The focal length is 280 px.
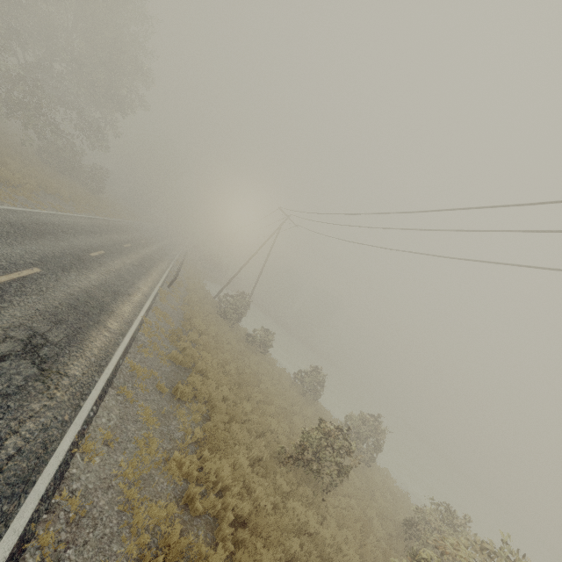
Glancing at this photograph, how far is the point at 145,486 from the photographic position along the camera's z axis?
5.70m

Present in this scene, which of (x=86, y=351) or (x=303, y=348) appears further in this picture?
(x=303, y=348)

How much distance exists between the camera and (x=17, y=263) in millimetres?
8945

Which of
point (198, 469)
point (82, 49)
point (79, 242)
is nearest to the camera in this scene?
point (198, 469)

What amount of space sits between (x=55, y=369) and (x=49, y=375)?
29 cm

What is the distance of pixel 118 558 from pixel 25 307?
6.38 meters

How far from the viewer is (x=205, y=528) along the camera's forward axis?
585cm

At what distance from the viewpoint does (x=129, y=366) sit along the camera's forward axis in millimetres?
8883

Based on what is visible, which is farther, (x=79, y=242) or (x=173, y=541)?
(x=79, y=242)

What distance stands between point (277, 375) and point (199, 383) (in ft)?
34.4

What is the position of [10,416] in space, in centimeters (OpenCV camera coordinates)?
(-464, 232, 481)

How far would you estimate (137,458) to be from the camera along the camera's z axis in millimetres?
6105

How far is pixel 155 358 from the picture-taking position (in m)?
10.5

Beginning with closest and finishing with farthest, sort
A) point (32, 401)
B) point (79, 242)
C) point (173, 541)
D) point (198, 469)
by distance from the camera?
point (173, 541) < point (32, 401) < point (198, 469) < point (79, 242)

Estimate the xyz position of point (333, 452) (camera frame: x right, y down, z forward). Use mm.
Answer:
(1826, 6000, 9820)

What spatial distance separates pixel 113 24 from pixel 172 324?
96.2 feet

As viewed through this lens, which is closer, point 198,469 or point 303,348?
point 198,469

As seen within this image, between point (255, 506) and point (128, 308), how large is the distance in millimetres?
8979

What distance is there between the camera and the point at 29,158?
81.5ft

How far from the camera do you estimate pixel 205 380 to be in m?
11.1

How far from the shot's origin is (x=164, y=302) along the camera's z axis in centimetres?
1730
